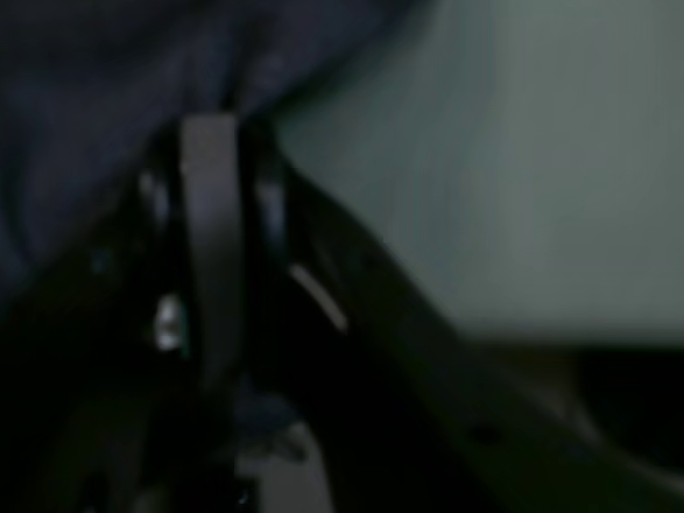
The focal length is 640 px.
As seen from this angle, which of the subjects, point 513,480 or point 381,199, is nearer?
point 513,480

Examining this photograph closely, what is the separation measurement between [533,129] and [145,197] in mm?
79

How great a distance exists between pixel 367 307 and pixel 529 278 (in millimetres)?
65

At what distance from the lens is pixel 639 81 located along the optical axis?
0.428ft

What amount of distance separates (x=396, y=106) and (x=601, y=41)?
1.59 inches

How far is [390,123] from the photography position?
13.3 centimetres

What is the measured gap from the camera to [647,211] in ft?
0.43

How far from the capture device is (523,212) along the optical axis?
132 mm

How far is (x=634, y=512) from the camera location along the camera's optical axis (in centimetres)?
5.4

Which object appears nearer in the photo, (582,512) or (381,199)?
(582,512)

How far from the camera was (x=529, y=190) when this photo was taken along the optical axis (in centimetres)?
13.2

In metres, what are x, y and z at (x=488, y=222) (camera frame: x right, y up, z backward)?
(0.028, 0.007, -0.132)

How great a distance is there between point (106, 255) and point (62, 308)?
0.01m

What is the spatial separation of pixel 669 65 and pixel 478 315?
59mm

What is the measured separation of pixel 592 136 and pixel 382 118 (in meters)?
0.04

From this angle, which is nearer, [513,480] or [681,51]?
[513,480]

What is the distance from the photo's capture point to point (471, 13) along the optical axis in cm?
13.2

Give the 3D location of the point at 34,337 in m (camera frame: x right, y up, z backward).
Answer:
(-0.035, -0.009, -0.069)

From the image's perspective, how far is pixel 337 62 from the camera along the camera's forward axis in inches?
5.13

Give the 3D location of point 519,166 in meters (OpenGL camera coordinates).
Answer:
(0.034, 0.018, -0.132)

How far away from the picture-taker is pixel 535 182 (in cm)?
13.2
